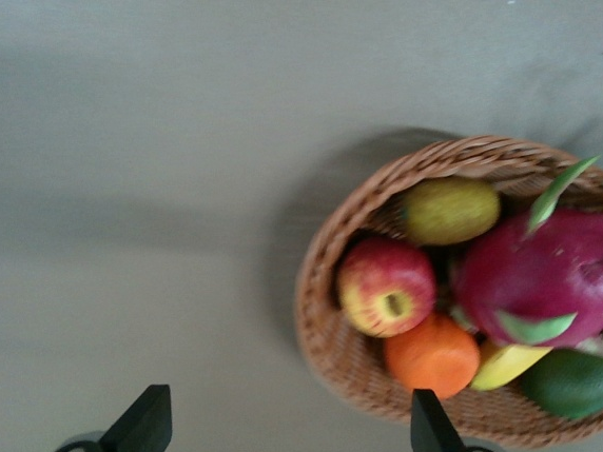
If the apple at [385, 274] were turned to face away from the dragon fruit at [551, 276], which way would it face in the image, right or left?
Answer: left
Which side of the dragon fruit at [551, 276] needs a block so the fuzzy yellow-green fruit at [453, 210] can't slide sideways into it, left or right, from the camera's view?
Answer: left
